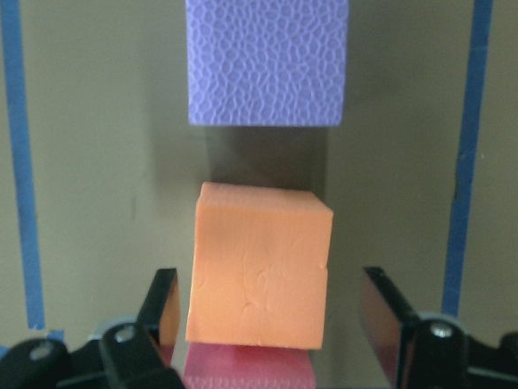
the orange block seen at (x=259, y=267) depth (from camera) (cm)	18
